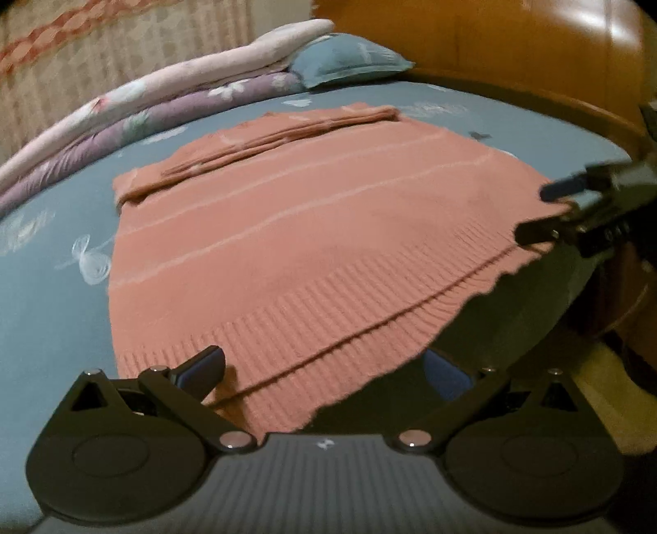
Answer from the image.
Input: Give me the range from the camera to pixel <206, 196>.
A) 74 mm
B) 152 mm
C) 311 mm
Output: C
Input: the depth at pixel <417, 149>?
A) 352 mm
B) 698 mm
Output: A
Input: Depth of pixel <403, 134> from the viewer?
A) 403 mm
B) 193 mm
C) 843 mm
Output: A
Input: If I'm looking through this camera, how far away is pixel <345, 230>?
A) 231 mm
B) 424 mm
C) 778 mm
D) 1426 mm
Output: A
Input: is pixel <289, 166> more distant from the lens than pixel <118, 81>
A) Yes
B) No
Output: B
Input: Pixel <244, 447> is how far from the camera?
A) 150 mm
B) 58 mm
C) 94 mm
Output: B
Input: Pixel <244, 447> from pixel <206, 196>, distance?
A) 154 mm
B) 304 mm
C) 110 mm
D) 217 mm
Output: B
